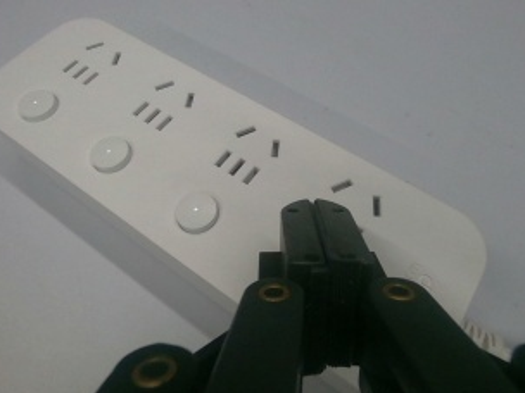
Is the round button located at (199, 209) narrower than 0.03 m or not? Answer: yep
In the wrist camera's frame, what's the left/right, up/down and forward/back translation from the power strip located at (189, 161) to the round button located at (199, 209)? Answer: right by 0.006 m, down by 0.018 m, back by 0.011 m
